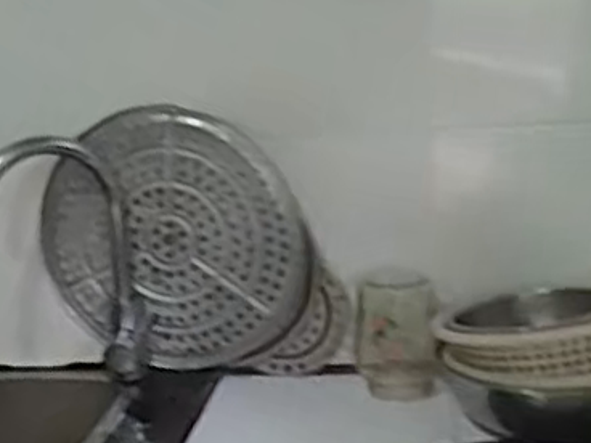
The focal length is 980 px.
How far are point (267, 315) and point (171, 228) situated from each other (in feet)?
0.542

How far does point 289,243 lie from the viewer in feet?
3.878

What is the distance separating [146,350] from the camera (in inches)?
50.36

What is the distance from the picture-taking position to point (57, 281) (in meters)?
1.293

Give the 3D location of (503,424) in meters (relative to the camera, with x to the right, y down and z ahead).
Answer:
(0.216, 0.212, 1.028)

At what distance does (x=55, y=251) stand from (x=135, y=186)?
6.39 inches

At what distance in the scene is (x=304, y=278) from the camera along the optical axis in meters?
1.203

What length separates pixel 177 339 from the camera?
1.273m

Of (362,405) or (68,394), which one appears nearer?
(362,405)

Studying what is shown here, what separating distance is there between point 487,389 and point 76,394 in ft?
1.901

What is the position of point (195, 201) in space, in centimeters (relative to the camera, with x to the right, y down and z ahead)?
(-12.5, -2.5, 120.8)

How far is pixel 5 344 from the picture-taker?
1.334m

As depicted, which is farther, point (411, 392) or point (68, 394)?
point (68, 394)

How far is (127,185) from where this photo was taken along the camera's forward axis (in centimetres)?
120.0

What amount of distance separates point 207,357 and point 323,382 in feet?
0.538

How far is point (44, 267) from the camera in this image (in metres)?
1.289

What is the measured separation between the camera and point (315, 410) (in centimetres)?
116.4

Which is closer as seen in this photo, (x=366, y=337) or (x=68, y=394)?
(x=366, y=337)

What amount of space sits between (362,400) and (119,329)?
320 millimetres

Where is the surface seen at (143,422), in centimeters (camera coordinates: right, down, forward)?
(-19.0, 25.3, 121.6)

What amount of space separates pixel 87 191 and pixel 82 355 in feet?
0.776
